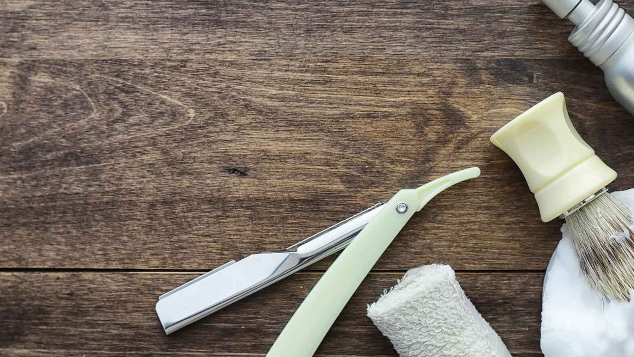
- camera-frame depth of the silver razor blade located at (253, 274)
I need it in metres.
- roughly 0.268 m
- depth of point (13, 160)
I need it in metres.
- roughly 0.276 m
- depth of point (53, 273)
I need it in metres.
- roughly 0.275 m
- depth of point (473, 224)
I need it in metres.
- roughly 0.271 m
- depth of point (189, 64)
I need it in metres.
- roughly 0.274 m
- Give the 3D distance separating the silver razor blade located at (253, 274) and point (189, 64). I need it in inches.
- roughly 3.9 in
